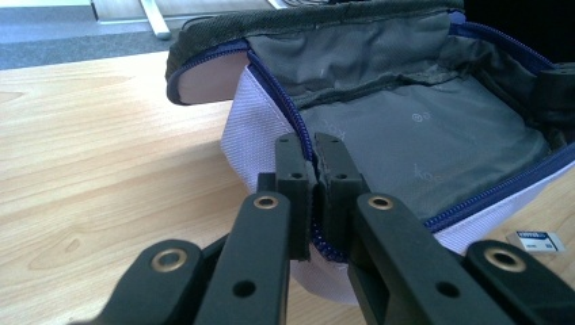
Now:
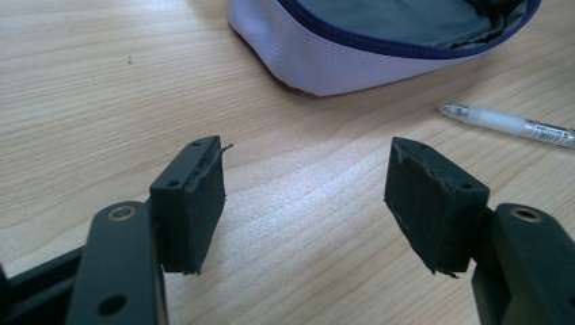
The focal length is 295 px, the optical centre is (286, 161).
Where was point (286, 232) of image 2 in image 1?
out of view
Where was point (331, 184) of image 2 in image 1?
out of view
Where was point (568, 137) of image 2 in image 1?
out of view
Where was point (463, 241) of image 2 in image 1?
on the gripper
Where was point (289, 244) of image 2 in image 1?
out of view
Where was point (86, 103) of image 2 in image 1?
out of view
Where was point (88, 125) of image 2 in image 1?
out of view
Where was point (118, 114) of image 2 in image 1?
out of view
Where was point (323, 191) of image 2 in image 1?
out of view
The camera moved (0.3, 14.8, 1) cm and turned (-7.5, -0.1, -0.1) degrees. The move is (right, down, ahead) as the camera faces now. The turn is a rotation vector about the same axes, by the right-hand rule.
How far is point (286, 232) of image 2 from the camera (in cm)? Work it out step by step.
In image 1: out of view, so can't triangulate
Estimated depth: about 12.6 cm
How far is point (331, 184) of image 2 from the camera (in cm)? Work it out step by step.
In image 1: out of view, so can't triangulate
Estimated depth: about 14.3 cm
